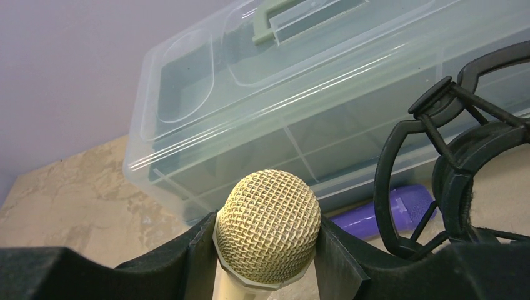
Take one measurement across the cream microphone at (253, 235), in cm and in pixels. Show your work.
Physical size ≈ 3.9 cm
Edges: (213, 235), (317, 235)
Size in the image = 317 - 213 = 104 px
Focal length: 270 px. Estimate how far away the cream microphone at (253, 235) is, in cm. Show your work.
Depth = focal length × physical size / size in the image = 270 × 3.9 / 104 = 10.1 cm
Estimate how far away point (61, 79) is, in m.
0.526
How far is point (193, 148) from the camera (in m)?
0.215
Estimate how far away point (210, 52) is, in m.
0.268
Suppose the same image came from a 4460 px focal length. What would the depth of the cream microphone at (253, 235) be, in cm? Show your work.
Depth = focal length × physical size / size in the image = 4460 × 3.9 / 104 = 167.2 cm
